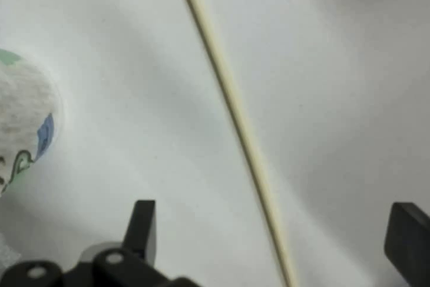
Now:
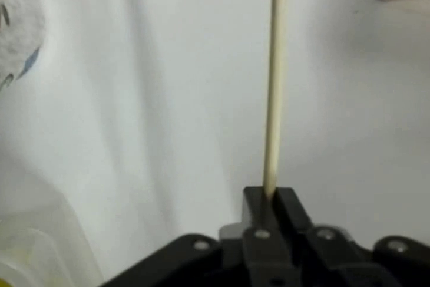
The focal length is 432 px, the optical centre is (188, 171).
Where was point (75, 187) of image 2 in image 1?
hidden
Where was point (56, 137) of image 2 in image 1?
[102, 190]
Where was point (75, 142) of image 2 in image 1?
[120, 190]
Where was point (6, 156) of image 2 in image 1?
[66, 223]
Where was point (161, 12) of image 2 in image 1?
[152, 34]
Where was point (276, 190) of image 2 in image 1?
on the gripper
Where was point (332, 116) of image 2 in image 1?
[375, 67]
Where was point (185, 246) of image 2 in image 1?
on the gripper
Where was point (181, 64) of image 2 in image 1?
[191, 77]
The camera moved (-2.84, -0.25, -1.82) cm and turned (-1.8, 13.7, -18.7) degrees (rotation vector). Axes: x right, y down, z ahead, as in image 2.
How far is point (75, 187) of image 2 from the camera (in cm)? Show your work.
Same point in image 1: hidden, so can't triangulate
Estimated depth ≈ 24.7 cm
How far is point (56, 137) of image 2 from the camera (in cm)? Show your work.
Same point in image 1: (102, 190)
Lens distortion: small
With the camera's turn undone = (102, 190) rotated by (1.8, -13.7, 18.7) degrees = (-11, 129)
Disparity in x = -11 - 56 = -67 px
Pixels from centre = -11 - 188 = -199 px
Depth = (focal length * move right - pixels from centre * move ahead) / disparity = (432 * (-2.84) - (-199) * (-1.82)) / (-67) = (-1226.88 - 362.18) / (-67) = -1589.06 / (-67) = 23.7 cm
